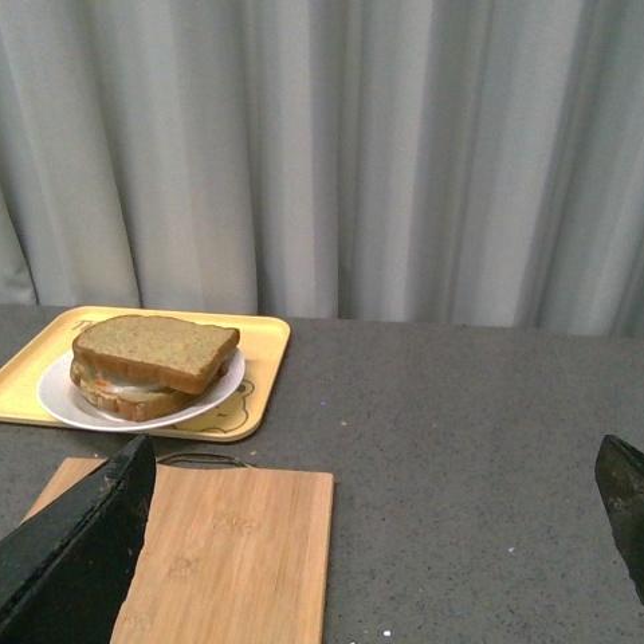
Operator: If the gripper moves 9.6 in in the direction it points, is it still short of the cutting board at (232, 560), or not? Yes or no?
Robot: No.
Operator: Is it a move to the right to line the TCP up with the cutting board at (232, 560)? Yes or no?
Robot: No.
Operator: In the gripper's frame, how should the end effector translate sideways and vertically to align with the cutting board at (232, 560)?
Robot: Left: 2.8 in, then down: 10.3 in.
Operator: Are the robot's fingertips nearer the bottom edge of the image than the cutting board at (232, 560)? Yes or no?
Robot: No.
